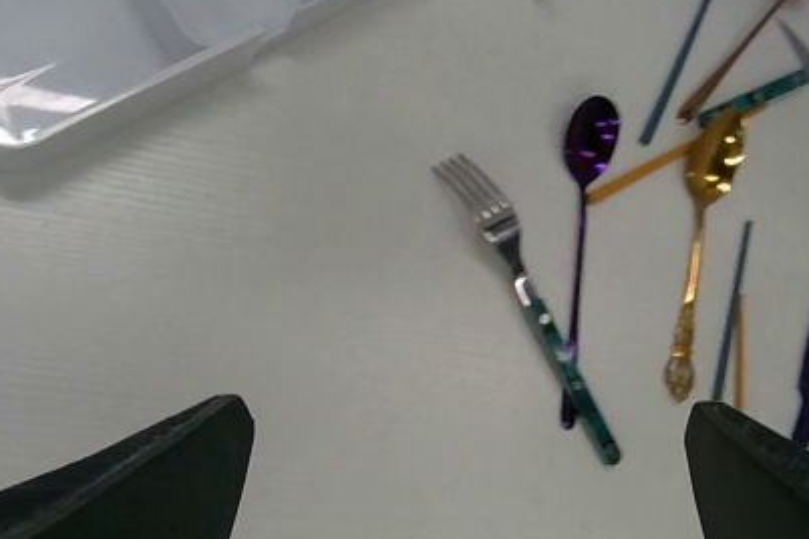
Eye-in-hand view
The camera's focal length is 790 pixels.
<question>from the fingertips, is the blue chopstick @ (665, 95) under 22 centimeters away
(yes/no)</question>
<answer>no</answer>
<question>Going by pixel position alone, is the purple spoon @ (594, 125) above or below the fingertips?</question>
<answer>above</answer>
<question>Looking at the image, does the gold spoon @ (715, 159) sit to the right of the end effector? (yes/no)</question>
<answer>yes</answer>
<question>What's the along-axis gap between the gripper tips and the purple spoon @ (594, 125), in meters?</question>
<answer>0.319</answer>
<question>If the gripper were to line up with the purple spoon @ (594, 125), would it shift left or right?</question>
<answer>right</answer>
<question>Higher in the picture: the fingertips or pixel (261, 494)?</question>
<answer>the fingertips</answer>
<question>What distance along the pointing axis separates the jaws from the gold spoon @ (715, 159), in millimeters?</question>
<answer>340</answer>
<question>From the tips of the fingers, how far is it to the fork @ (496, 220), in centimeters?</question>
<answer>32.0</answer>
